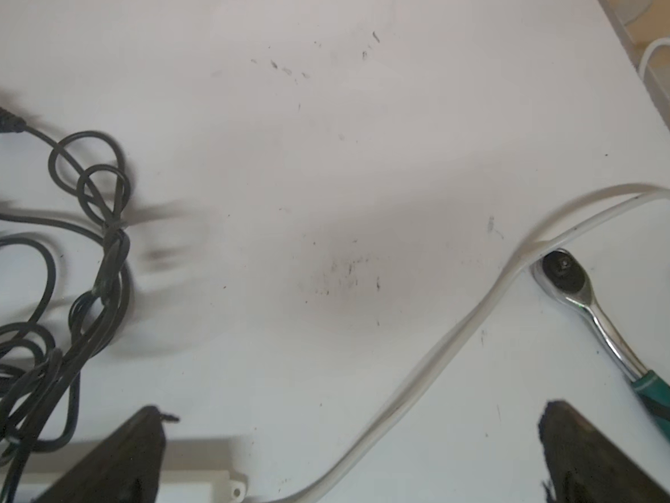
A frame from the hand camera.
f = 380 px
What left/right and up/down correction puts the power strip at 195,497 dead ahead of the jaws in inches?
=> 3.2 in left and 5.1 in down.
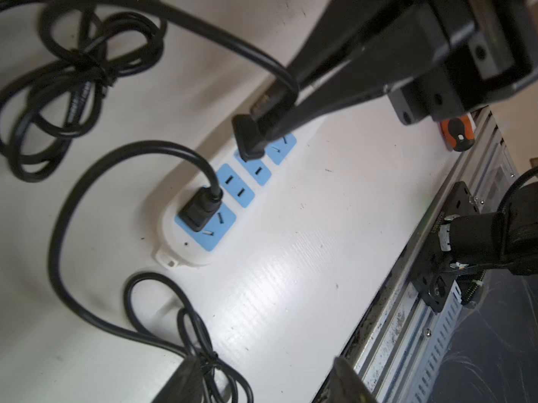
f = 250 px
What left/right and up/down correction puts the black plug at 202,206 dead ahead of the jaws in inches?
=> 1.6 in left and 0.9 in up.
